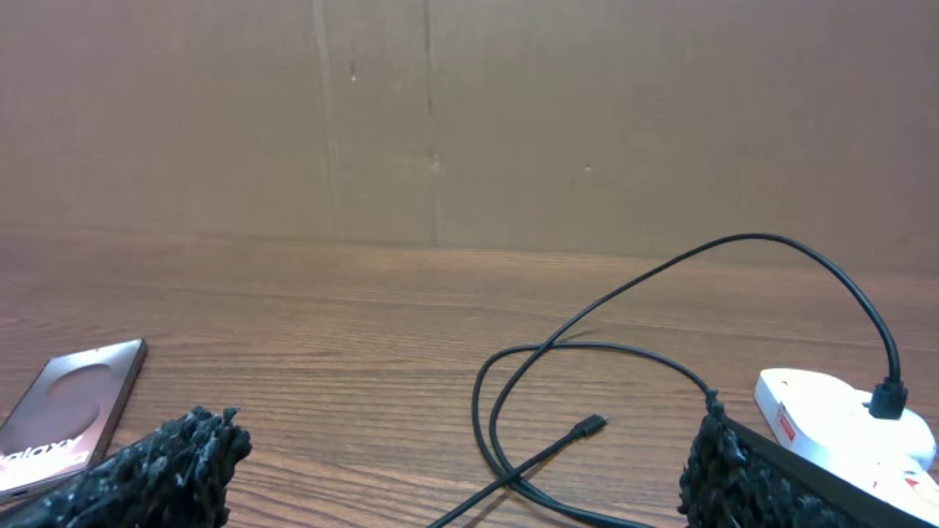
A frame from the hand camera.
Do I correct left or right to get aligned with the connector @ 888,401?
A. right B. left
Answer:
A
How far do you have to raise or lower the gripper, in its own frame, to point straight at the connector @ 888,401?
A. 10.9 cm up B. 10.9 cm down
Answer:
B
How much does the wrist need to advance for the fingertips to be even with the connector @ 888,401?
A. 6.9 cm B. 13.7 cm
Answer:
B
